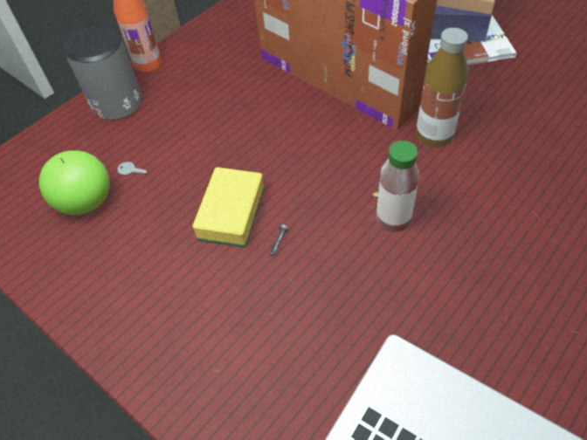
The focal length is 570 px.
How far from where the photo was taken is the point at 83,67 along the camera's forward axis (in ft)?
2.48

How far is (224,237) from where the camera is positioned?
68.3 cm

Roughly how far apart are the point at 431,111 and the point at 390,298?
0.25 meters

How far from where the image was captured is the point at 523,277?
25.47 inches

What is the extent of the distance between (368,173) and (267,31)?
271 mm

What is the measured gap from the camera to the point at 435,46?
0.88m

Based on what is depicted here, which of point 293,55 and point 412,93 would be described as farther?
point 293,55

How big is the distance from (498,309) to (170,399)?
365 mm

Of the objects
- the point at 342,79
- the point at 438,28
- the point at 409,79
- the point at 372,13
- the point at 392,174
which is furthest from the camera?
the point at 438,28

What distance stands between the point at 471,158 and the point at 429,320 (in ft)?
0.83

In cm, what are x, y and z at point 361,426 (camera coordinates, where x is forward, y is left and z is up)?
(55.0, -6.6, -20.0)

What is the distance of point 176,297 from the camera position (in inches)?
26.00

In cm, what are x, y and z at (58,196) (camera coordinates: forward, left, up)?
(68.7, 27.5, 2.7)

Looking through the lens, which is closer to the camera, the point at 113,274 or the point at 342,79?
the point at 113,274

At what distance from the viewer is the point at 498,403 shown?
554 millimetres

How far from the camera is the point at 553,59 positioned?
86.3cm

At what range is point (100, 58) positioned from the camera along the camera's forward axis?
74.8 cm
